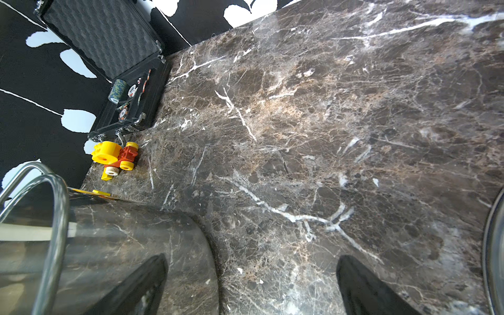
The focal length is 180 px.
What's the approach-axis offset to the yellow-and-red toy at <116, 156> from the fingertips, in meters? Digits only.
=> 0.304
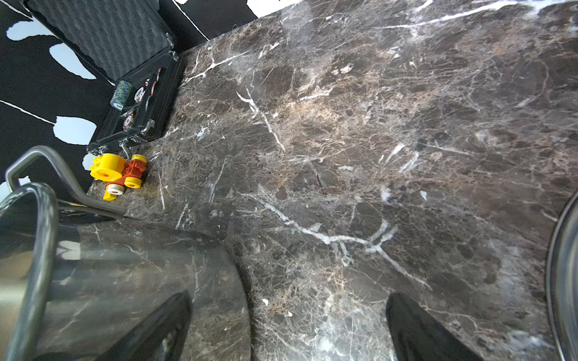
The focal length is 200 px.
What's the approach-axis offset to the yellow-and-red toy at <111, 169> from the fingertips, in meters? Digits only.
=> 0.287
